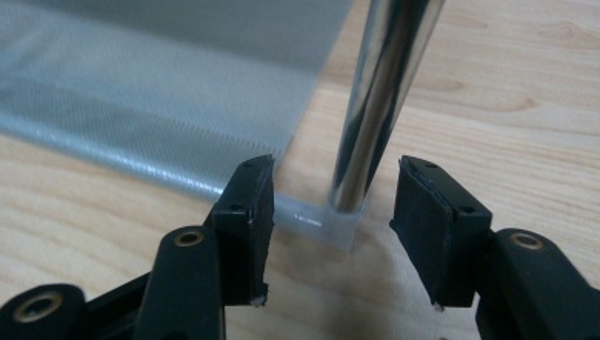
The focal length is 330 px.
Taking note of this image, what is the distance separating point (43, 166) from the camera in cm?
13.1

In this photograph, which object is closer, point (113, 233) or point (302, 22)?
point (113, 233)

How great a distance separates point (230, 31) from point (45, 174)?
110 mm

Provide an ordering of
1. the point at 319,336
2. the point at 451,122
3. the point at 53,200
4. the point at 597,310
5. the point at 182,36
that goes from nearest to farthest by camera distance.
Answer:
the point at 597,310 < the point at 319,336 < the point at 53,200 < the point at 451,122 < the point at 182,36

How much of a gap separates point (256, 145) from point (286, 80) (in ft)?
0.135

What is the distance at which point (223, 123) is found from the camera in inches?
5.65

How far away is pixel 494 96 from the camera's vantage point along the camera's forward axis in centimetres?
16.2

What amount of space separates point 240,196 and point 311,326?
53mm

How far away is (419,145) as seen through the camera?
14.3cm

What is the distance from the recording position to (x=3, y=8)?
184 mm

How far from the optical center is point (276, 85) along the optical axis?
0.519 feet

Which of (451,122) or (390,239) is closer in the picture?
(390,239)

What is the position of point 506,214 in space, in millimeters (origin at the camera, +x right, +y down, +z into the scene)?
(79, 17, 126)

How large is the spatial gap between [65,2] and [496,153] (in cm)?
24.0

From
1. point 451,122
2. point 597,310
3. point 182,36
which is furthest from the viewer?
point 182,36

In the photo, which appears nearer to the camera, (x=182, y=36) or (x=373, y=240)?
(x=373, y=240)

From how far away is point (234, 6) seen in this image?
0.192 meters

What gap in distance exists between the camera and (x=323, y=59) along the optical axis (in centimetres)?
17.0

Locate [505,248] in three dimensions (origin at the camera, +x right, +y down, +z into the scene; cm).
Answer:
(3.9, 1.5, 6.3)

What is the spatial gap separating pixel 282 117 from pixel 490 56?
4.79 inches

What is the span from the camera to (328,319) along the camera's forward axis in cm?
10.4

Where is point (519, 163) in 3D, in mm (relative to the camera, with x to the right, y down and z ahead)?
(93, -3, 140)

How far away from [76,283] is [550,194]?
0.176 meters
